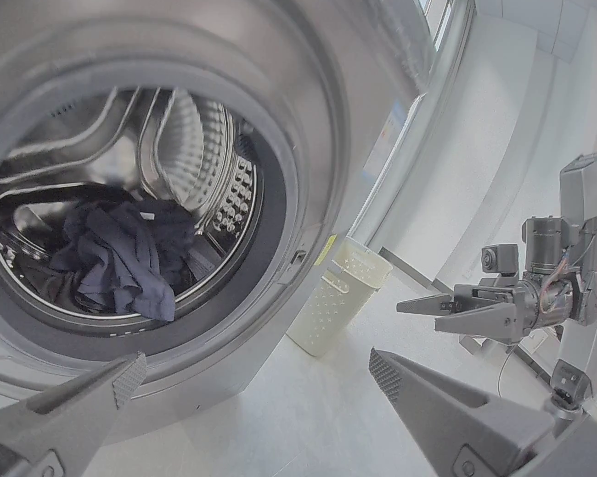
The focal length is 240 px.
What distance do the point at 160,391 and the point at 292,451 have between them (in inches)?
16.24

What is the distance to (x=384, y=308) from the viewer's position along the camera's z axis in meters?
1.440

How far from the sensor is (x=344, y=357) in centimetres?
88.2

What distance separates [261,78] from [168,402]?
0.464 meters

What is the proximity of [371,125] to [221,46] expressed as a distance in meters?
0.195

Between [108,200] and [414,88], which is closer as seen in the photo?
[414,88]

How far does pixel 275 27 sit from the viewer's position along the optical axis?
12.7 cm

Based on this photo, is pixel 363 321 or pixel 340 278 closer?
pixel 340 278

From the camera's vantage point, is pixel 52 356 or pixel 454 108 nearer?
pixel 52 356

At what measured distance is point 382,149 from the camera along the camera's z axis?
0.312m

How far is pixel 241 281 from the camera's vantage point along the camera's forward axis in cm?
31.3

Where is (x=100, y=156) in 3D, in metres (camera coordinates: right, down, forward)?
(-0.307, -0.133, 0.283)

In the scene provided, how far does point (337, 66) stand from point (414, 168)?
2190 millimetres

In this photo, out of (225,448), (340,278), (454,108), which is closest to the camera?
(225,448)

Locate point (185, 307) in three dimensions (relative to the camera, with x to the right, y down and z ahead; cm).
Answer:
(-15.7, 9.9, 30.3)

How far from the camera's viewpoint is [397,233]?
234.4 cm

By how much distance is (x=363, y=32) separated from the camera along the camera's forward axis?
170 millimetres

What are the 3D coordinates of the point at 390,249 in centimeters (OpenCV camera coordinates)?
(94.0, 11.3, 240.5)

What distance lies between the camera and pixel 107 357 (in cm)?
19.7

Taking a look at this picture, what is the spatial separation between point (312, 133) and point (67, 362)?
13.06 inches

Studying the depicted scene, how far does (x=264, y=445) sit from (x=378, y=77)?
723mm

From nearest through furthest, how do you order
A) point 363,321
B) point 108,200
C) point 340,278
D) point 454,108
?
point 108,200
point 340,278
point 363,321
point 454,108

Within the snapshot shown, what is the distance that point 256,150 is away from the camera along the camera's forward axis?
0.663 feet
